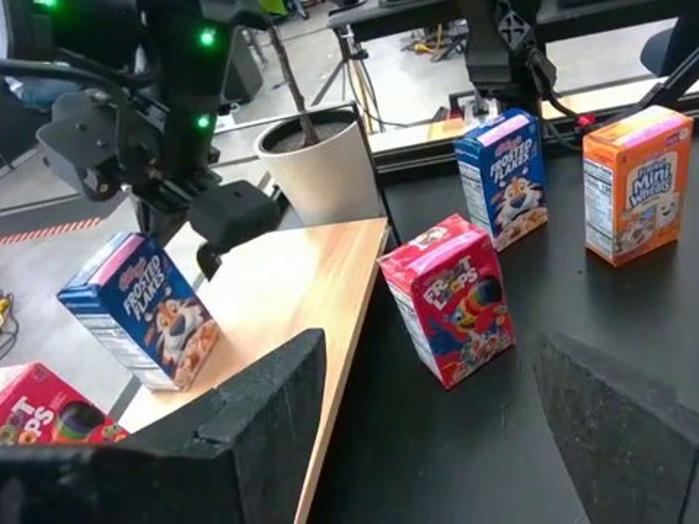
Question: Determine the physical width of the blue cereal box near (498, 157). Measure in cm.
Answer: About 8.0 centimeters.

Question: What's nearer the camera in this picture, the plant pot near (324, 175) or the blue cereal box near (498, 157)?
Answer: That would be the blue cereal box.

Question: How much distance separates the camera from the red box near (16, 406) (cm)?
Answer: 27.1 centimeters or so.

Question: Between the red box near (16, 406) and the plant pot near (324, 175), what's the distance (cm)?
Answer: Looks like 34.0 centimeters.

